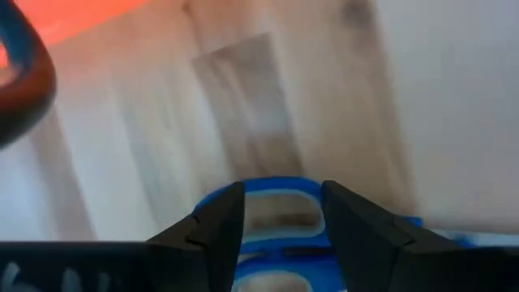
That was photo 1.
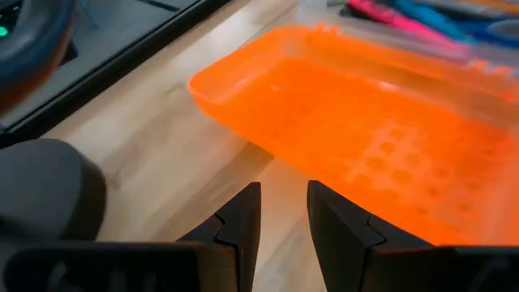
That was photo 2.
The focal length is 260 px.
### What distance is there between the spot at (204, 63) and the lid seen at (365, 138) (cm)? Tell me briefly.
Looks like 20.2 centimeters.

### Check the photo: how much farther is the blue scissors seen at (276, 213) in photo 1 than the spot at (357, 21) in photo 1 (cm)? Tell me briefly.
It's 2.2 centimeters farther away.

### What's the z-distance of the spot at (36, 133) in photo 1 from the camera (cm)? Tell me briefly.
Somewhere near 16.3 centimeters.

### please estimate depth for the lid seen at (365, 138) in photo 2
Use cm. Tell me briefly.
It's 19.9 centimeters away.

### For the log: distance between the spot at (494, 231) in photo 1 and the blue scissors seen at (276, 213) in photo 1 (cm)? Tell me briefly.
Around 8.9 centimeters, point to point.

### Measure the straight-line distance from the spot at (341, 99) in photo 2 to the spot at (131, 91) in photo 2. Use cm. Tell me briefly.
I'd say 23.3 centimeters.

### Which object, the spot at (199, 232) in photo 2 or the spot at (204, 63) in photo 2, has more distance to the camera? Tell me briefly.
The spot at (204, 63) in photo 2, by depth.

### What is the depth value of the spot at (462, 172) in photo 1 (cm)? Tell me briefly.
The spot at (462, 172) in photo 1 sits about 10.3 centimeters away.

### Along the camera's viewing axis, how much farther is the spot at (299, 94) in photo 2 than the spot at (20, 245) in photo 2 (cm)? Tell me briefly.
That's about 6.8 centimeters.

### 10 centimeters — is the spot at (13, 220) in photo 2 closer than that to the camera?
No

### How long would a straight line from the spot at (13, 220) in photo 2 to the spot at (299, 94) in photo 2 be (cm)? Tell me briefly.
Roughly 23.9 centimeters.

